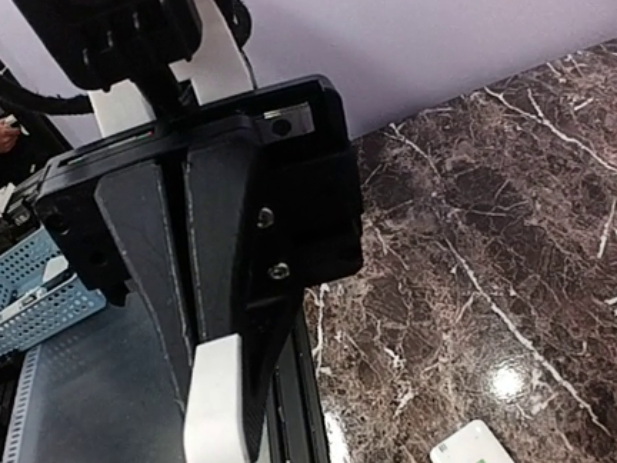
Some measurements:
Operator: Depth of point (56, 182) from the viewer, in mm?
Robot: roughly 134 mm
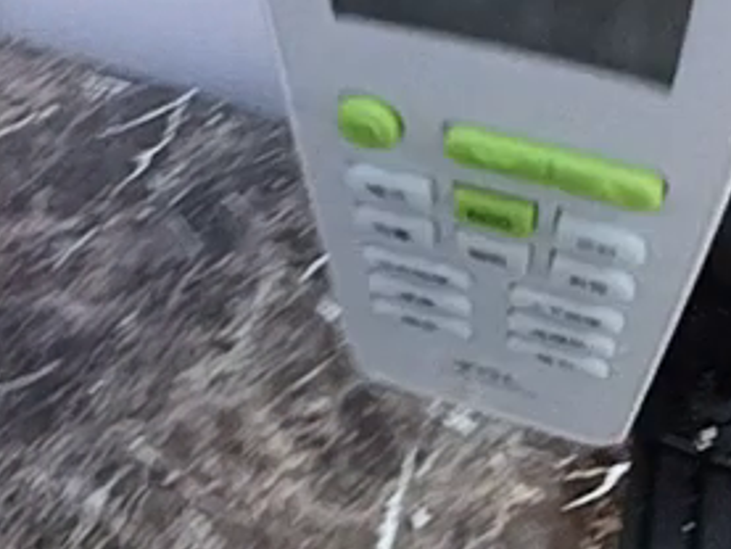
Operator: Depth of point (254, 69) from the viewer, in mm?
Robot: roughly 850 mm
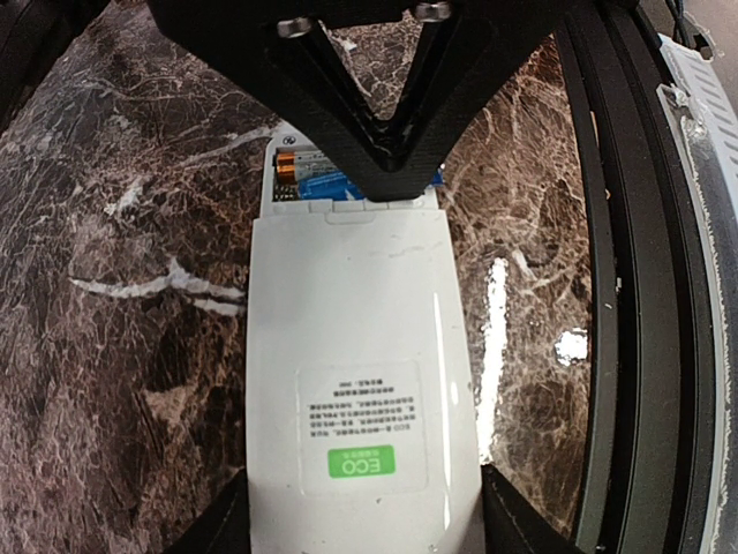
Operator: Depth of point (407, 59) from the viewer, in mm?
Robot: roughly 154 mm
